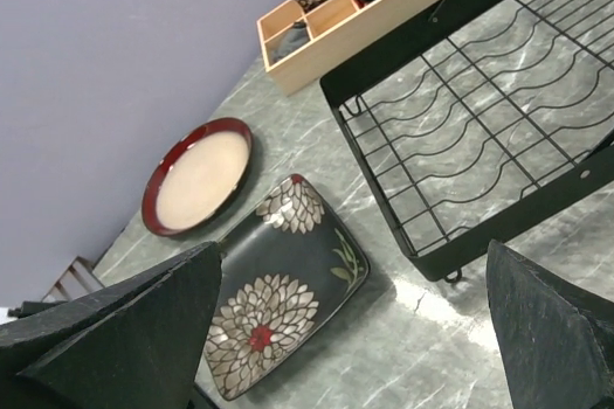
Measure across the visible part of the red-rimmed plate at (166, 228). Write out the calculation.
True span ~ 20.0 cm
Edge pixels: (154, 233), (243, 122)
Span in pixels = sqrt((243 - 154)**2 + (233 - 122)**2) = 142 px
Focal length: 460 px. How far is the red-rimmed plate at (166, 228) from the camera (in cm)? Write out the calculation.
Depth = focal length * true span / span in pixels = 460 * 20.0 / 142 = 64.8 cm
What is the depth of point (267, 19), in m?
0.749
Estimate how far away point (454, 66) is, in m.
0.544
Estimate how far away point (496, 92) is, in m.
0.497
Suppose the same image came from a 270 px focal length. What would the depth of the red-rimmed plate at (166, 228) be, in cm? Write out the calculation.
Depth = focal length * true span / span in pixels = 270 * 20.0 / 142 = 38.0 cm
